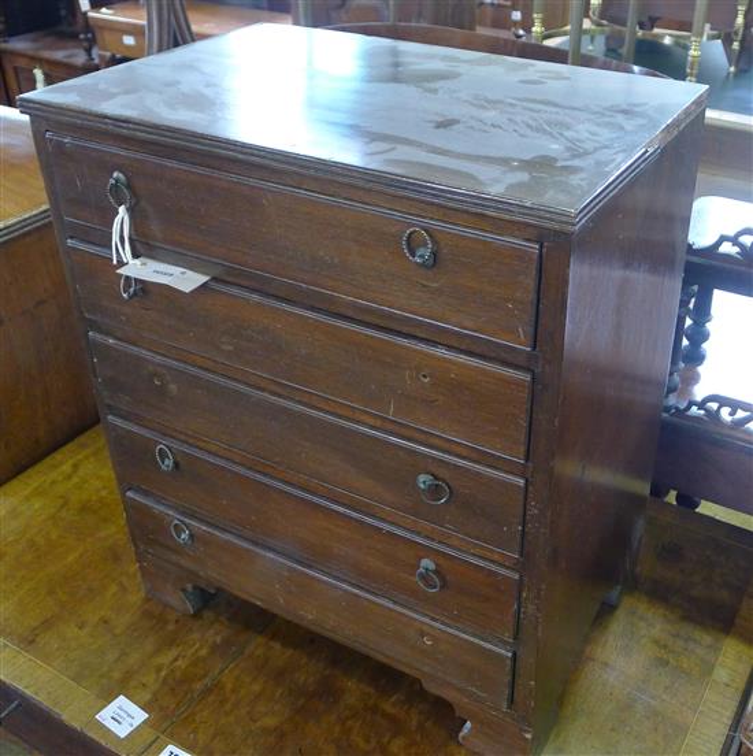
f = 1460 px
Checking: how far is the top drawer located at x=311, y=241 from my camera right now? 1.262 metres.
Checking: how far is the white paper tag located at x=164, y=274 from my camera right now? 1.350 metres.
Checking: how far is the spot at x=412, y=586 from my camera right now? 1.407 metres.
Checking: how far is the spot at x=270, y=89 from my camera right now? 1.378 metres.
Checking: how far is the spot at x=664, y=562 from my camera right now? 1.732 metres.
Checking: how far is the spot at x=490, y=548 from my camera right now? 1.322 metres.
